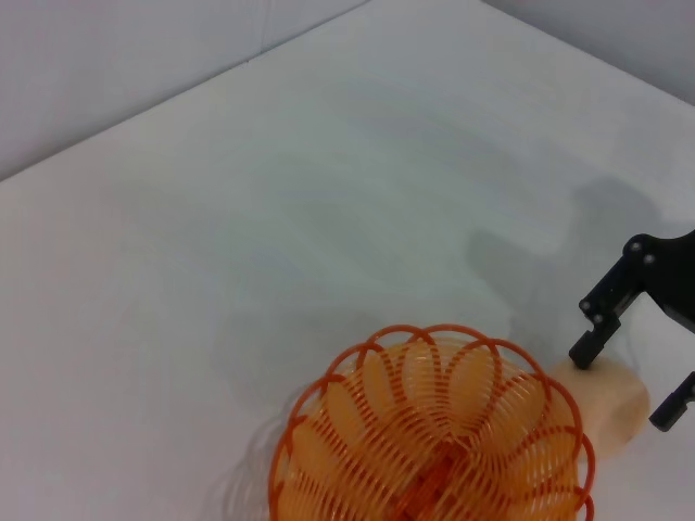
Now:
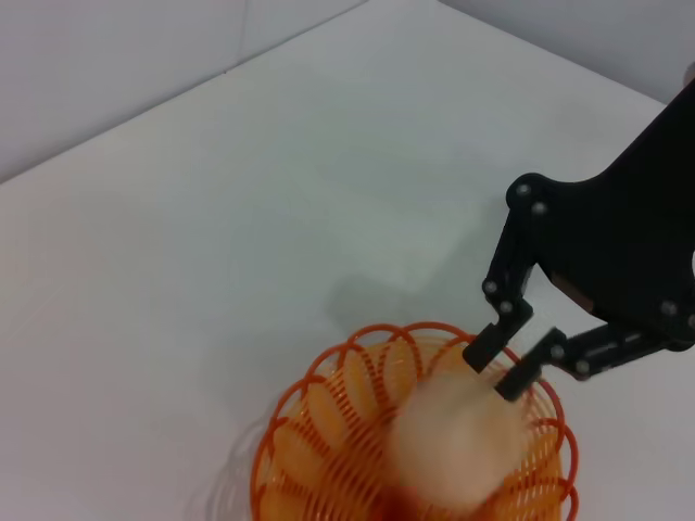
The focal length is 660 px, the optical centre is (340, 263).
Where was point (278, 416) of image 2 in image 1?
[297, 414]
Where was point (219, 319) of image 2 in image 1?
[239, 312]
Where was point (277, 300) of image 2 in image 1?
[296, 294]
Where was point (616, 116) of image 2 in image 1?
[641, 116]
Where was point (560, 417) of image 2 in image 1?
[578, 425]
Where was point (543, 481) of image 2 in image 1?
[559, 489]
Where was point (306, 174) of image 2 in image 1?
[328, 167]
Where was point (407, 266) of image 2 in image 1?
[427, 264]
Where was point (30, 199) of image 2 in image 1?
[55, 185]
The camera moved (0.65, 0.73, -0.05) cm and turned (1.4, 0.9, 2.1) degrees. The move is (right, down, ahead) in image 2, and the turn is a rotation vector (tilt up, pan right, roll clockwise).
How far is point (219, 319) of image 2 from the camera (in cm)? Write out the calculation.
Same point in image 1: (239, 312)
Lens distortion: small
With the camera's turn undone = (239, 312) rotated by (-1.4, -0.9, -2.1) degrees = (230, 332)
Shift in y = 332 - 319 = 13 px
Pixels from centre = 332 - 263 = 69 px
Depth = (focal length · move down - pixels from centre · move ahead) / shift = (660 · 0.73 - 69 · (-0.05)) / 13 = (481.8 - (-3.45)) / 13 = 485.25 / 13 = 37.3 cm
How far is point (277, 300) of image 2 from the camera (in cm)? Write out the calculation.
Same point in image 1: (296, 294)
Lens distortion: small
With the camera's turn undone = (296, 294) rotated by (-1.4, -0.9, -2.1) degrees = (287, 312)
Shift in y = 312 - 300 = 12 px
Pixels from centre = 312 - 263 = 49 px
Depth = (focal length · move down - pixels from centre · move ahead) / shift = (660 · 0.73 - 49 · (-0.05)) / 12 = (481.8 - (-2.45)) / 12 = 484.25 / 12 = 40.4 cm
